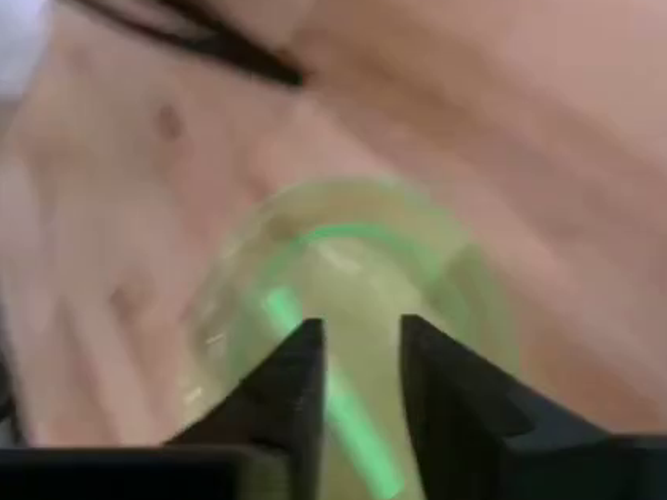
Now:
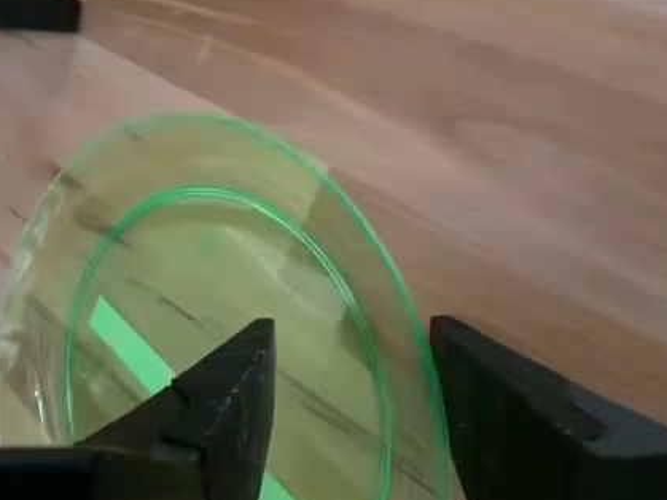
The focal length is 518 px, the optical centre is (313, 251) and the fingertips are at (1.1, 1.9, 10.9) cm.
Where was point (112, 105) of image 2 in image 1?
[317, 154]
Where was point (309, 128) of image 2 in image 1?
[465, 210]
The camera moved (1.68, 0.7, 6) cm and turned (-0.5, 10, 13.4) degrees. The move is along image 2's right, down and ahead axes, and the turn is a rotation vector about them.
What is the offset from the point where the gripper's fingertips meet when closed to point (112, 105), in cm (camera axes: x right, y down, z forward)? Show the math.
Match in image 1: (317, 154)
Lens distortion: small
Without the rotation = (317, 154) rotated by (0.5, -10, -13.4) degrees = (203, 160)
Disparity in x = 203 - 112 = 91 px
Pixels from centre = 203 - 313 = -110 px
Depth = (focal length * move right - pixels from centre * move ahead) / disparity = (518 * 1.68 - (-110) * 6) / 91 = (870.24 - (-660)) / 91 = 1530.24 / 91 = 16.8 cm
Right of the camera = (x - centre x) * depth / focal length = (112 - 313) * 16.8 / 518 = -6.5 cm
Down from the camera = (y - centre y) * depth / focal length = (105 - 251) * 16.8 / 518 = -4.7 cm
Offset = (right, down, depth) - fingertips = (-6.5, -4.7, 16.8) - (1.1, 1.9, 10.9) = (-7.6, -6.6, 5.9) cm
Is that point where the fingertips would close? no
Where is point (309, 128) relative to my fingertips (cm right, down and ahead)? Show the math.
Match in image 1: (465, 210)
Lens distortion: small
Without the rotation = (465, 210) rotated by (0.5, -10, -13.4) degrees = (358, 184)
Disparity in y = 184 - 128 = 56 px
Pixels from centre = 184 - 251 = -67 px
Depth = (focal length * move down - pixels from centre * move ahead) / disparity = (518 * 0.7 - (-67) * 6) / 56 = (362.6 - (-402)) / 56 = 764.6 / 56 = 13.7 cm
Right of the camera = (x - centre x) * depth / focal length = (309 - 313) * 13.7 / 518 = -0.1 cm
Down from the camera = (y - centre y) * depth / focal length = (128 - 251) * 13.7 / 518 = -3.3 cm
Offset = (right, down, depth) - fingertips = (-0.1, -3.3, 13.7) - (1.1, 1.9, 10.9) = (-1.2, -5.2, 2.8) cm
Is that point where the fingertips would close? no
